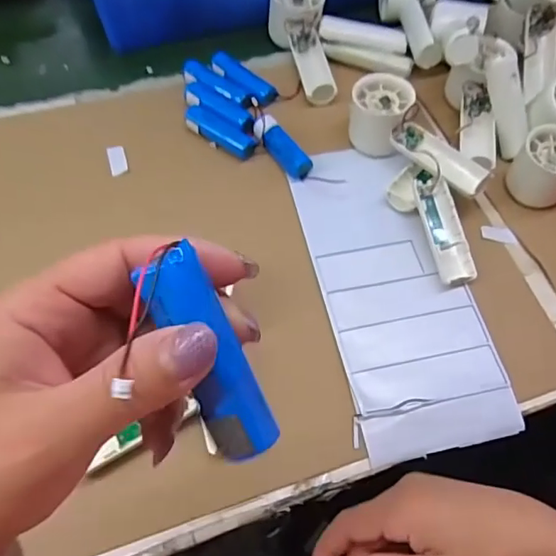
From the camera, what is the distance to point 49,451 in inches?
5.85

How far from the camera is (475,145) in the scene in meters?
0.503

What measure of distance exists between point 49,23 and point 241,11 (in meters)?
0.304

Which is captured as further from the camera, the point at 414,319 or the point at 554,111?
the point at 554,111

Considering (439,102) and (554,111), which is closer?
(554,111)

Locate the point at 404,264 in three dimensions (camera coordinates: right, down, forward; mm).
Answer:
(112, -11, 469)

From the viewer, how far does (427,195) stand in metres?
0.473

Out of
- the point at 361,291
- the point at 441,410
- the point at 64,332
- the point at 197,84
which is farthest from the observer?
the point at 197,84

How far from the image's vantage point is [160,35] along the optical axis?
59.3 centimetres

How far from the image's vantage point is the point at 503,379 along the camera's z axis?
1.361ft

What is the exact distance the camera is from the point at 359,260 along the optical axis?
1.539ft

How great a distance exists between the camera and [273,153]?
20.26 inches

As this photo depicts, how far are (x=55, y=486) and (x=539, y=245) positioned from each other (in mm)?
458

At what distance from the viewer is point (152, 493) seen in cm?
46.8

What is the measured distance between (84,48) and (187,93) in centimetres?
32.6

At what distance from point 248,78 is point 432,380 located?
34.8 centimetres

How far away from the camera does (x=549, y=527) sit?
0.283 m

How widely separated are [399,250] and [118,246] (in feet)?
1.109

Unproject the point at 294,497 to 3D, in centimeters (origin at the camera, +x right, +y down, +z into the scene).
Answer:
(1.2, 15.9, 37.5)

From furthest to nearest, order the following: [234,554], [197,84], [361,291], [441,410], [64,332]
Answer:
[234,554] → [197,84] → [361,291] → [441,410] → [64,332]

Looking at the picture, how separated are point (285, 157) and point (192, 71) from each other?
0.142m

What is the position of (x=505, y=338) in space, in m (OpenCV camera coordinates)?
(0.210, 0.056, 0.480)

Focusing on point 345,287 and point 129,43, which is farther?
point 129,43
